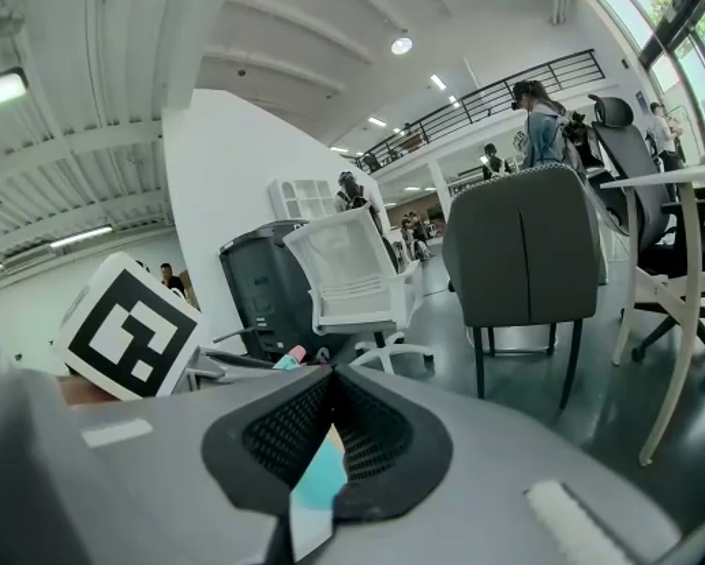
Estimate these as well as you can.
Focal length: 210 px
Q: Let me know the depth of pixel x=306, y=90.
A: roughly 4331 millimeters
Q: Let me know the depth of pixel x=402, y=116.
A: roughly 4920 millimeters
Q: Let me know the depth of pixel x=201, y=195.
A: roughly 1262 millimeters
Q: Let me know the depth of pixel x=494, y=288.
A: roughly 493 millimeters
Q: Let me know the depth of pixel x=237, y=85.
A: roughly 3213 millimeters
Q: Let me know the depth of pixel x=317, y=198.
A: roughly 2929 millimeters
